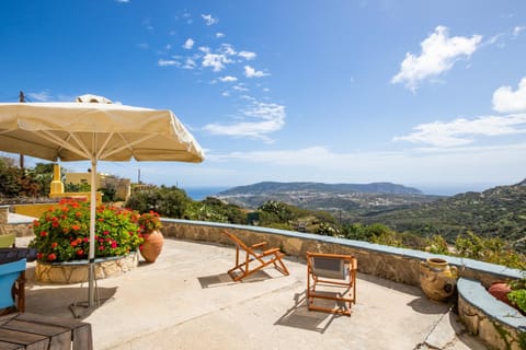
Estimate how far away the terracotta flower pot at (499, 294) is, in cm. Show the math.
Opposite edges: (487, 290), (510, 290)
Real size ≈ 25.8 cm
Apparent size = 510 - 487 = 23 px
Focal length ≈ 280 px
Depth = focal length * real size / apparent size = 280 * 25.8 / 23 = 314.1 cm
